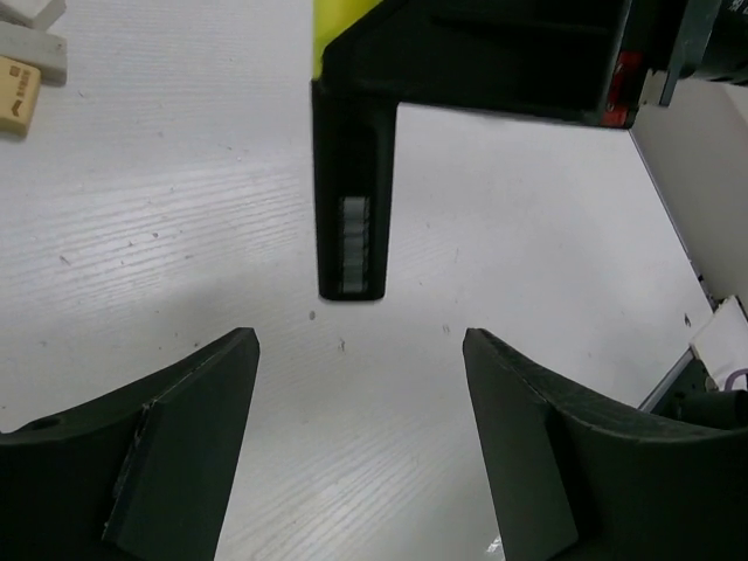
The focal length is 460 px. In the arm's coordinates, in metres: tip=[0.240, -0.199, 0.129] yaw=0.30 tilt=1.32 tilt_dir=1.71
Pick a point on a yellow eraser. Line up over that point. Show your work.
Yellow eraser: pixel (19, 78)
Going straight down, the gripper lands at: (244, 389)
Gap right in the picture: about -0.129 m
Gap up in the picture: about 0.133 m
Picture right, in the arm's axes = (cos(yaw), sin(yaw)) = (cos(0.30), sin(0.30)) = (0.955, 0.296)
Picture up, in the arm's axes = (-sin(yaw), cos(yaw)) = (-0.296, 0.955)
Move = gap right * picture right + gap up * picture up = -0.129 * (0.955, 0.296) + 0.133 * (-0.296, 0.955) = (-0.163, 0.089) m
Goal = tip + move = (0.240, -0.199) + (-0.163, 0.089) = (0.077, -0.110) m
Distance to move = sqrt((-0.163)^2 + 0.089^2) = 0.186 m
Lined up already (within 0.02 m)? 0.186 >= 0.02, so no
